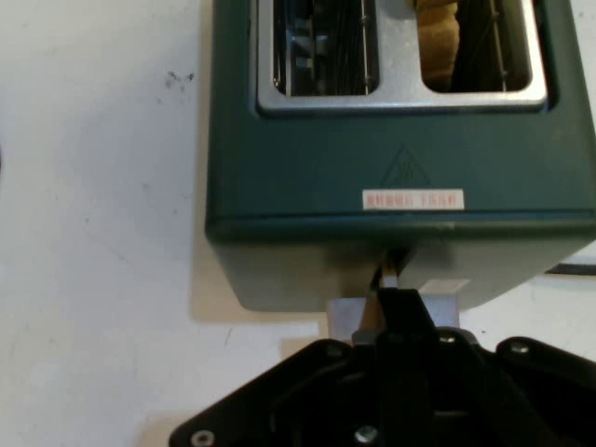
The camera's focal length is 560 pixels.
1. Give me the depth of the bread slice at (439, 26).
Close to 191 millimeters.
